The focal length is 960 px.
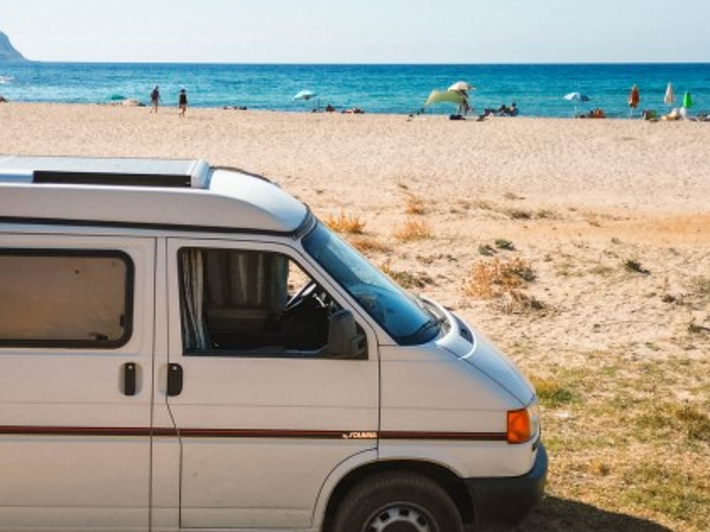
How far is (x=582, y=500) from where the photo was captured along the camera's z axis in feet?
24.6

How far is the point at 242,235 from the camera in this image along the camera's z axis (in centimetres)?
553

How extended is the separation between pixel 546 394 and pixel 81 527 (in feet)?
17.6

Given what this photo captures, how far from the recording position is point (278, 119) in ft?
166

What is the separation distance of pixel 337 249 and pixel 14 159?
220 centimetres

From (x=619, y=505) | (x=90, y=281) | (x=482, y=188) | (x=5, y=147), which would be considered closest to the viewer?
(x=90, y=281)

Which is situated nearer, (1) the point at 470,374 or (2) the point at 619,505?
(1) the point at 470,374

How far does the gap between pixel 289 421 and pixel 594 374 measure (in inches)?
225

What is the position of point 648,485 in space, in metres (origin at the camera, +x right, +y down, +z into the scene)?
(2.26, 1.68, 7.80)

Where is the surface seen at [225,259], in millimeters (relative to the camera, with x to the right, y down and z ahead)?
(-782, -46, 5772)

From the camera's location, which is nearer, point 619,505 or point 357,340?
point 357,340

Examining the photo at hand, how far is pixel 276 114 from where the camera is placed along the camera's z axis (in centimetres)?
5454

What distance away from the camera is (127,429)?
5.45 m

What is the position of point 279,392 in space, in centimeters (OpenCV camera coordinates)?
(-43, 71, 553)

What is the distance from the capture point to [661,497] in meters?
7.59

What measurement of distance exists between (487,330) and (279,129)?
110 ft

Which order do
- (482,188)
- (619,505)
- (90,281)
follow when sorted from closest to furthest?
(90,281) → (619,505) → (482,188)

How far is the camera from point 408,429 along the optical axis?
18.6ft

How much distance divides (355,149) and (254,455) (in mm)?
31137

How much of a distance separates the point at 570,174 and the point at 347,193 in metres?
8.66

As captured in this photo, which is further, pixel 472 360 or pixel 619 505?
pixel 619 505

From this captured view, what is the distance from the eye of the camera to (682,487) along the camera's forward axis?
777cm

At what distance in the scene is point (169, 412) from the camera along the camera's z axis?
546cm
